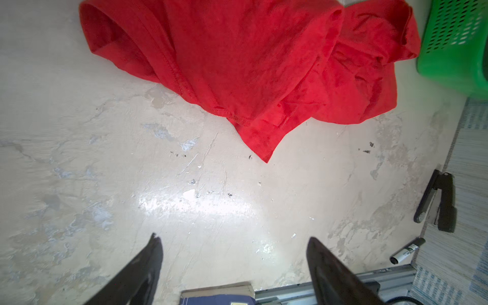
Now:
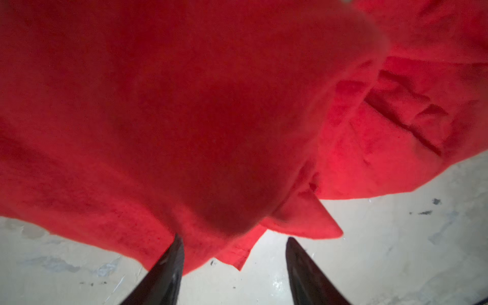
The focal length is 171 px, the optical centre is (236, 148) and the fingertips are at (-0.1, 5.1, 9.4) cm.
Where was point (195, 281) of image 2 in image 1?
[238, 170]
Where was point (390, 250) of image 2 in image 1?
[349, 177]
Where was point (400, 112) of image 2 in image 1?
[349, 68]
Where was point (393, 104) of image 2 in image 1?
[346, 65]
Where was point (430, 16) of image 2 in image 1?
[357, 31]
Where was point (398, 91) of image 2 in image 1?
[347, 60]
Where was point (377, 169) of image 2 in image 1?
[340, 100]
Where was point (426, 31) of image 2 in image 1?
[355, 36]
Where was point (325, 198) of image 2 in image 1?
[314, 116]
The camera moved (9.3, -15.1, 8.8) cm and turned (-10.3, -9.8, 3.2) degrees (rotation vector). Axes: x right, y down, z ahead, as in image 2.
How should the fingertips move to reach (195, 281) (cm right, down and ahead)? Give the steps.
Match in image 1: (238, 170)
Lens distortion: small
Without the rotation = (238, 170) rotated by (10.3, 9.8, -3.2) degrees = (268, 138)
Disparity in y = 138 - 281 = -143 px
Pixels from centre = 138 - 148 = -10 px
Depth = (focal length * move down - pixels from centre * move ahead) / disparity = (171 * (-15.1) - (-10) * 8.8) / (-143) = (-2582.1 - (-88)) / (-143) = -2494.1 / (-143) = 17.4 cm
Right of the camera ≈ -4.1 cm
Down from the camera ≈ 12.8 cm
Offset = (right, down, depth) - fingertips = (-4.1, 12.8, 17.4) - (-0.1, 5.1, 9.4) = (-4.0, 7.7, 8.0) cm
Is that point where the fingertips would close? no
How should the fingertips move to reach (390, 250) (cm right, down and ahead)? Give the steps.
Match in image 1: (349, 177)
Lens distortion: small
Without the rotation = (349, 177) rotated by (10.3, 9.8, -3.2) degrees = (396, 140)
Disparity in y = 140 - 250 = -110 px
Pixels from centre = 140 - 148 = -8 px
Depth = (focal length * move down - pixels from centre * move ahead) / disparity = (171 * (-15.1) - (-8) * 8.8) / (-110) = (-2582.1 - (-70.4)) / (-110) = -2511.7 / (-110) = 22.8 cm
Right of the camera ≈ 20.6 cm
Down from the camera ≈ 12.8 cm
Offset = (right, down, depth) - fingertips = (20.6, 12.8, 22.8) - (-0.1, 5.1, 9.4) = (20.7, 7.7, 13.4) cm
Is that point where the fingertips would close? no
